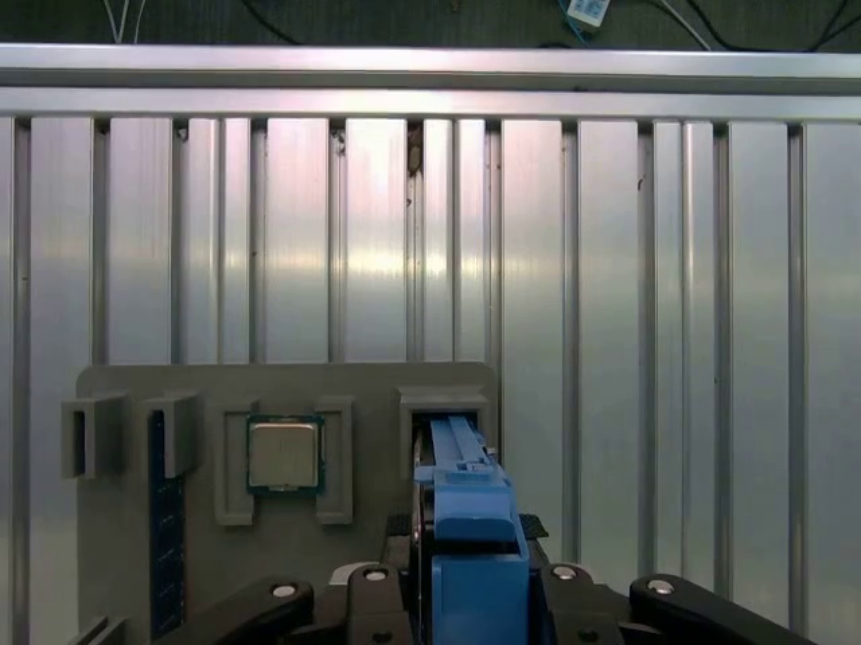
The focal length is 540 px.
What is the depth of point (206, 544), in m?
0.261
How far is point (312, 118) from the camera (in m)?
0.272
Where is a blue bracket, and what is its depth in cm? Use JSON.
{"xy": [479, 590], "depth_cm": 11.1}
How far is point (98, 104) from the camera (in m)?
0.270
